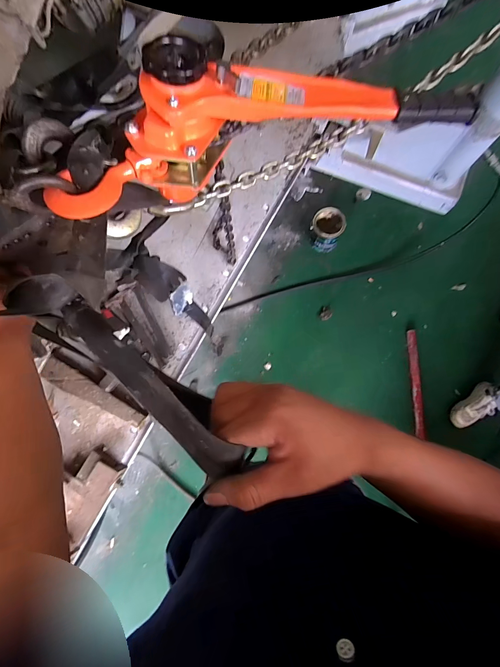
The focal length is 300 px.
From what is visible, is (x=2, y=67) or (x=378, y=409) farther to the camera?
(x=378, y=409)

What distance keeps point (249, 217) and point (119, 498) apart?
4.376ft

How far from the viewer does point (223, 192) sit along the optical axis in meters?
0.62

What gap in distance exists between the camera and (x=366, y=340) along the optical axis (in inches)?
57.14

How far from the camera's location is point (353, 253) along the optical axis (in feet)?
5.32

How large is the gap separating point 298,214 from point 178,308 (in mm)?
1205

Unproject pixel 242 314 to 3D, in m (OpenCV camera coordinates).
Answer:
(-0.039, -0.095, 1.514)

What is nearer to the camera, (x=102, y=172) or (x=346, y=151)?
(x=102, y=172)

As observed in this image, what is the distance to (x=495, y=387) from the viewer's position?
4.263 ft

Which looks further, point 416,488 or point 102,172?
point 102,172

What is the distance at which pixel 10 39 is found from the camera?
56.5 centimetres

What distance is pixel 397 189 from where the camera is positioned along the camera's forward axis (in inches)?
52.20

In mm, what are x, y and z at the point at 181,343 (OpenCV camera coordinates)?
(-225, 33, 986)

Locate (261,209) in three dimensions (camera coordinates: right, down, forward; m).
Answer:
(0.041, -0.453, 1.087)

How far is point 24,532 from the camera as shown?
0.920 feet

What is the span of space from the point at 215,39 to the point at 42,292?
1.68 m

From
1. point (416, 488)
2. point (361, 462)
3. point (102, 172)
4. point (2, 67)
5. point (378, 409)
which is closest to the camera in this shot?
point (361, 462)

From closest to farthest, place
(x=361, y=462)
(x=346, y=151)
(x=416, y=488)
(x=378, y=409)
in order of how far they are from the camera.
(x=361, y=462) → (x=416, y=488) → (x=346, y=151) → (x=378, y=409)

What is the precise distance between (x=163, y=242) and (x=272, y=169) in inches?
21.21

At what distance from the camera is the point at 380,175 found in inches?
51.11

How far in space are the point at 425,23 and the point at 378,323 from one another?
114.2 cm

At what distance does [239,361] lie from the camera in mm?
1470

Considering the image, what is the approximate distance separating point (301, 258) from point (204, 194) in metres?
1.09
